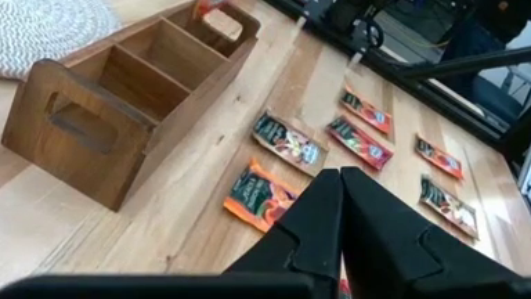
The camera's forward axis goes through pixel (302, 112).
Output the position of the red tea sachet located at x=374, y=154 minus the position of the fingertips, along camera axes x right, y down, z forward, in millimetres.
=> [71, 28, 396]
